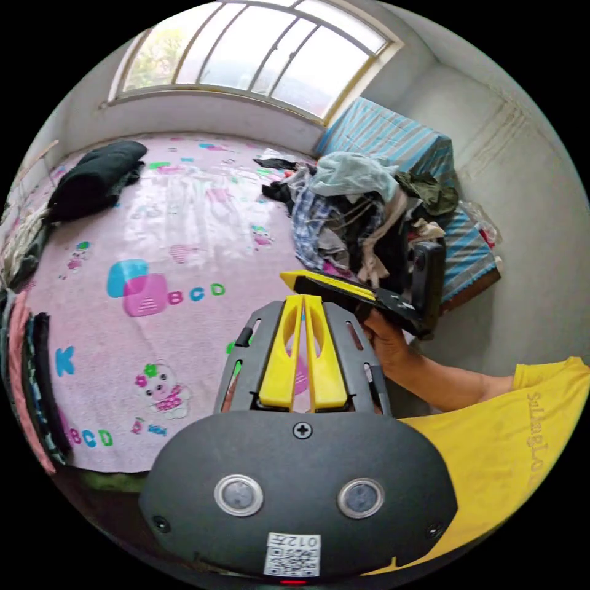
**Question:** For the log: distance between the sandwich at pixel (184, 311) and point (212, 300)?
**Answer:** No sandwich in view, so I can't say.

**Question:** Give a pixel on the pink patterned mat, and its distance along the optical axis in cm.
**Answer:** (184, 246), 56.0 cm

